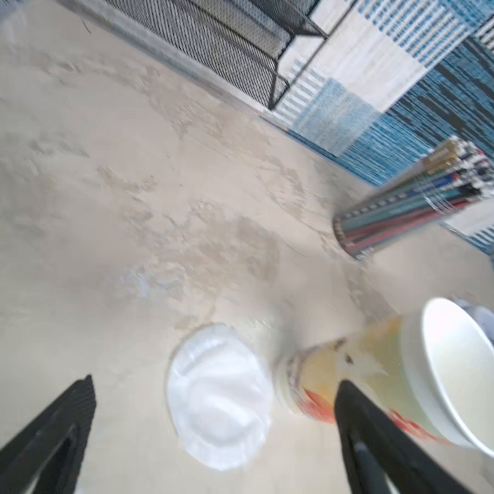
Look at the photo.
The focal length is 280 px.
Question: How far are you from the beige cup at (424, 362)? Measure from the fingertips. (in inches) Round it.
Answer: Around 5 inches.

